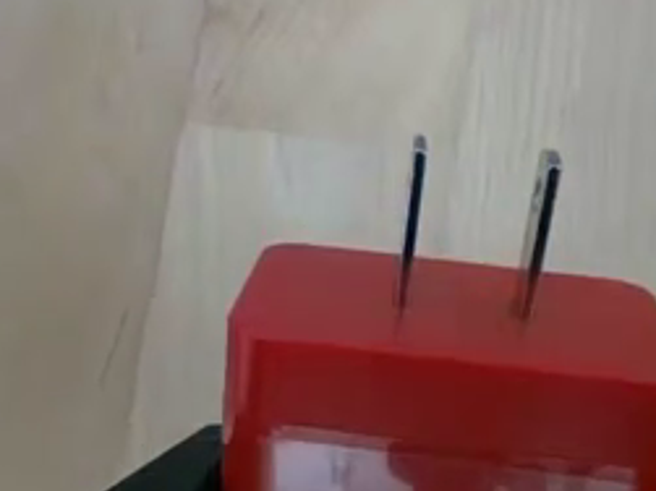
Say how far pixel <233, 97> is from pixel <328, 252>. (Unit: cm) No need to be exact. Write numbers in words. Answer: five centimetres
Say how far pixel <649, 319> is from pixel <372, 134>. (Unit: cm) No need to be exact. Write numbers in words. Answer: six centimetres
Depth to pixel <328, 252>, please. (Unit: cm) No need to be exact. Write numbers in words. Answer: ten centimetres
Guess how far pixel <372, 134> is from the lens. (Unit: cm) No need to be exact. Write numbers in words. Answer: fourteen centimetres
